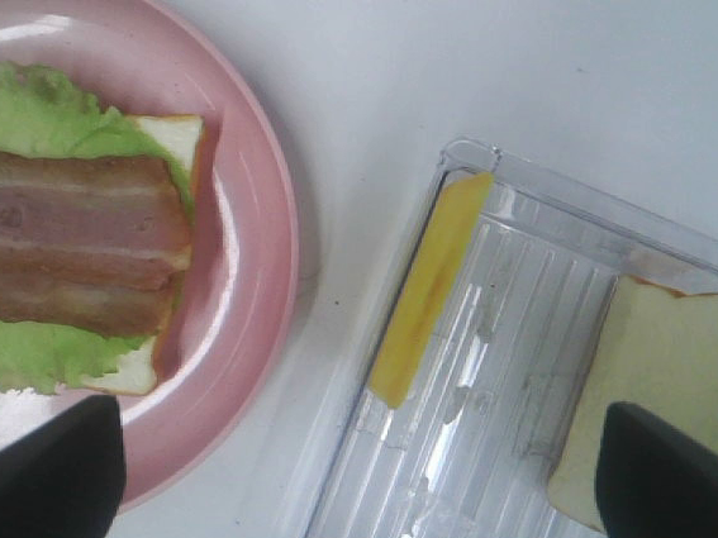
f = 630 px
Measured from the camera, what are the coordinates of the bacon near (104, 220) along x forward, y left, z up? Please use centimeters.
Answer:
(23.0, 9.5, 2.2)
